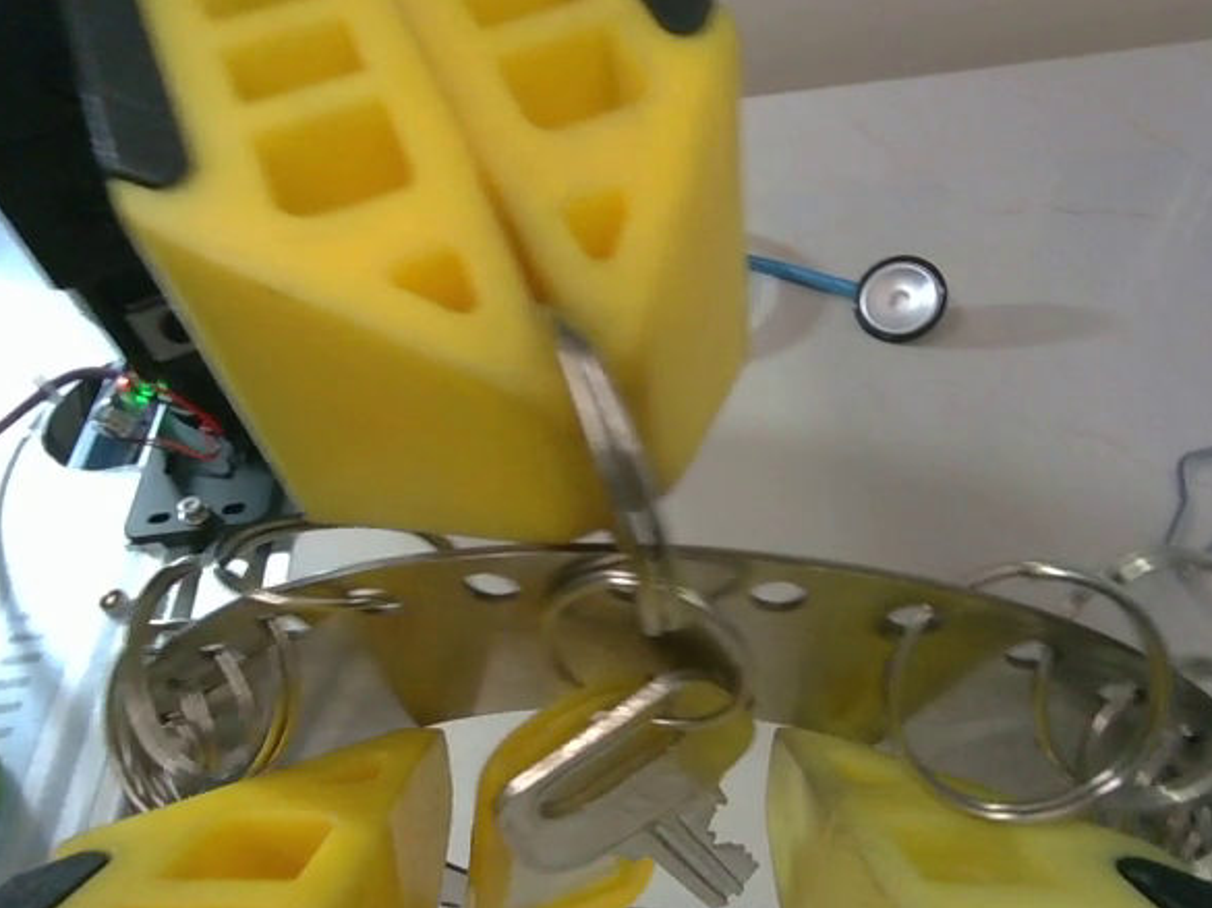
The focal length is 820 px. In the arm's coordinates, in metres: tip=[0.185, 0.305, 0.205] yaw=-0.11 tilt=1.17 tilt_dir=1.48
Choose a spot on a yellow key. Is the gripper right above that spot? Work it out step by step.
Yellow key: pixel (494, 853)
Spot straight below the gripper: (610, 770)
Offset right in the image ~ -0.011 m
Offset up in the image ~ -0.011 m
Image right, in the arm's axes = (cos(yaw), sin(yaw)) = (cos(-0.11), sin(-0.11)) = (0.994, -0.110)
Image up, in the arm's axes = (-sin(yaw), cos(yaw)) = (0.110, 0.994)
Move = offset right * image right + offset up * image up = -0.011 * (0.994, -0.110) + (-0.011) * (0.110, 0.994) = (-0.012, -0.010) m
New position = tip + move = (0.185, 0.305) + (-0.012, -0.010) = (0.173, 0.295) m
Length of the move = sqrt((-0.012)**2 + (-0.010)**2) = 0.016 m
Lined up (within 0.02 m)? 0.016 < 0.02, so yes
